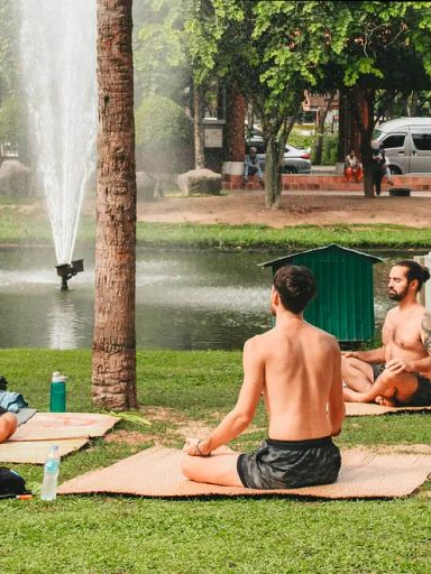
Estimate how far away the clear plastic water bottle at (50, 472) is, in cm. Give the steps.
Edges: (54, 443), (48, 501)
True span ≈ 28.9 cm
Span in the image = √((54 - 48)² + (501 - 443)²) = 58 px
Focal length ≈ 1380 px
Distance = focal length × true span / span in the image = 1380 × 28.9 / 58 = 687.6 cm
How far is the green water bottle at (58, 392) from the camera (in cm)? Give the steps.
Edges: (58, 371), (58, 413)
True span ≈ 28.4 cm
Span in the image = 413 - 371 = 42 px
Distance = focal length × true span / span in the image = 1380 × 28.4 / 42 = 933.1 cm
